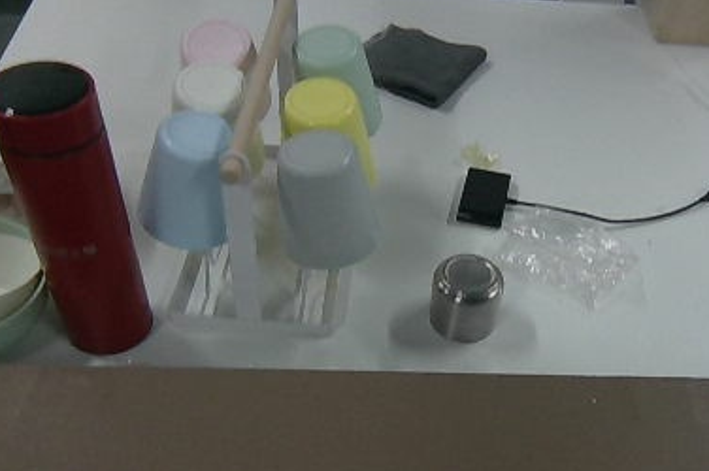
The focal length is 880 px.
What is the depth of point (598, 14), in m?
1.109
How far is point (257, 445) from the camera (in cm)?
51.8
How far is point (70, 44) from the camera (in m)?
0.971
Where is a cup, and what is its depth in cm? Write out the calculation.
Location: (329, 49)
Edge pixels: (302, 32), (378, 97)
Apparent size = √((378 - 302)² + (97 - 32)²) = 100 px
Actual size ≈ 8.3 cm
Distance from the camera = focal length × actual size / apparent size = 880 × 8.3 / 100 = 73.0 cm
